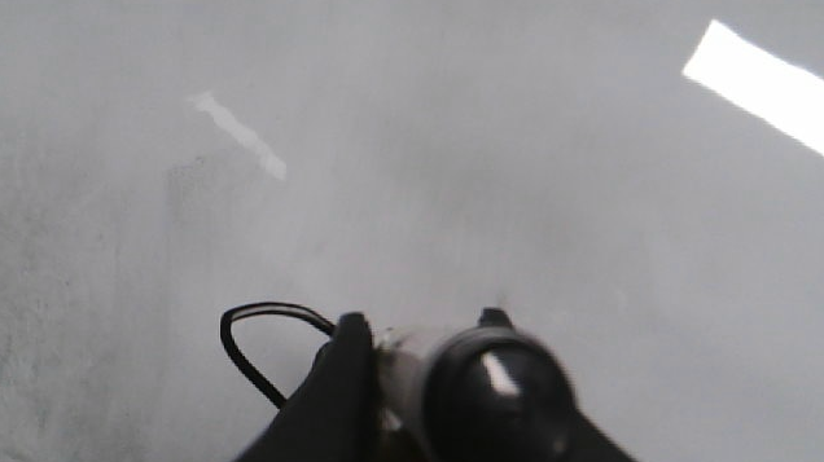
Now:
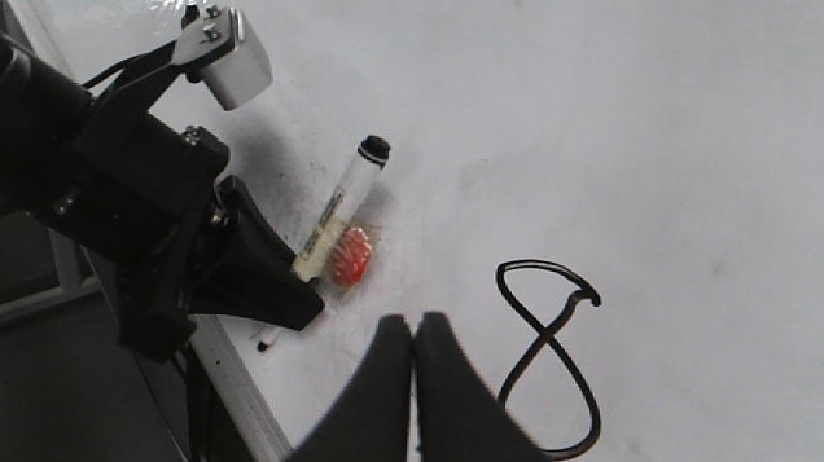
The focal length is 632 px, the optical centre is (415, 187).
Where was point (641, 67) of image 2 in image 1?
[402, 24]
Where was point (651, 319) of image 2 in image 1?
hidden
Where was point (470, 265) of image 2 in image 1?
[186, 316]
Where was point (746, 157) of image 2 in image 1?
[535, 147]
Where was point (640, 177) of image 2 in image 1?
[405, 179]
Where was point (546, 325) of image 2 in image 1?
[289, 396]
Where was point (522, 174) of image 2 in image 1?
[252, 178]
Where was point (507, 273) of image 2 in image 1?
[235, 325]
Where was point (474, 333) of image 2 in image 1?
[193, 414]
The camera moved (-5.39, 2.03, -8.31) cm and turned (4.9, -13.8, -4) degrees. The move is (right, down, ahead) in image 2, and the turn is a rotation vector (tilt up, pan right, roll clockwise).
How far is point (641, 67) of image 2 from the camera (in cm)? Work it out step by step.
In image 1: (402, 24)
Lens distortion: small
With the camera's turn undone = (402, 24) rotated by (-4.9, 13.8, 4) degrees = (565, 82)
Disparity in x = 565 - 641 = -76 px
Pixels from centre = 565 - 415 = 150 px
Depth = (focal length * move right - pixels from centre * move ahead) / disparity = (632 * (-5.39) - 150 * (-8.31)) / (-76) = (-3406.48 - (-1246.5)) / (-76) = -2159.98 / (-76) = 28.4 cm
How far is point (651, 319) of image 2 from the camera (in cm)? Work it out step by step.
In image 1: hidden, so can't triangulate
Depth by eye ~ 26.1 cm
